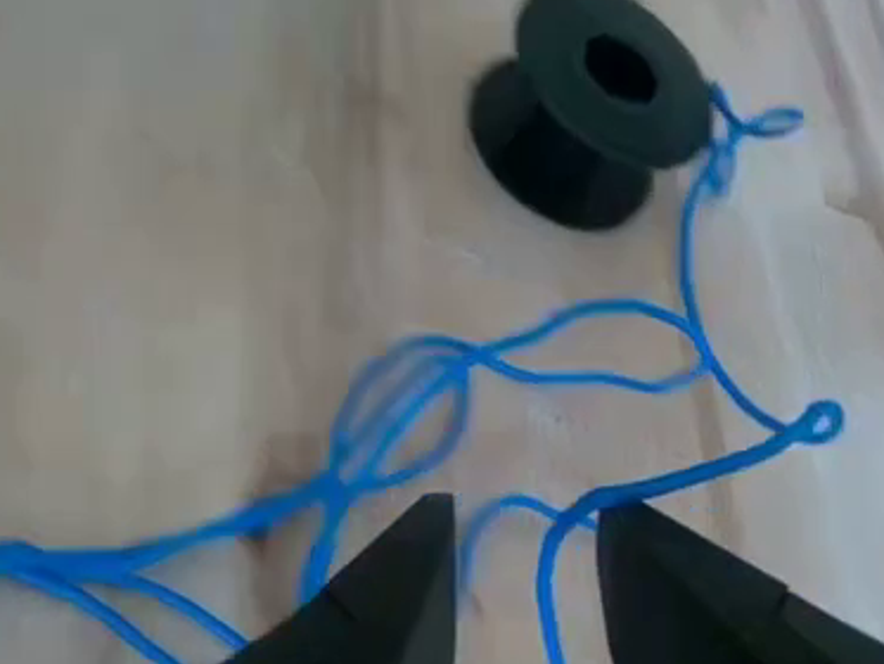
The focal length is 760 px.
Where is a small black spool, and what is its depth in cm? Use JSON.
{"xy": [591, 107], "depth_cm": 20.8}
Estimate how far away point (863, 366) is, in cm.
26.5
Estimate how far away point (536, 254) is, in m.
0.225
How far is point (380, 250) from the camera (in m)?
0.204
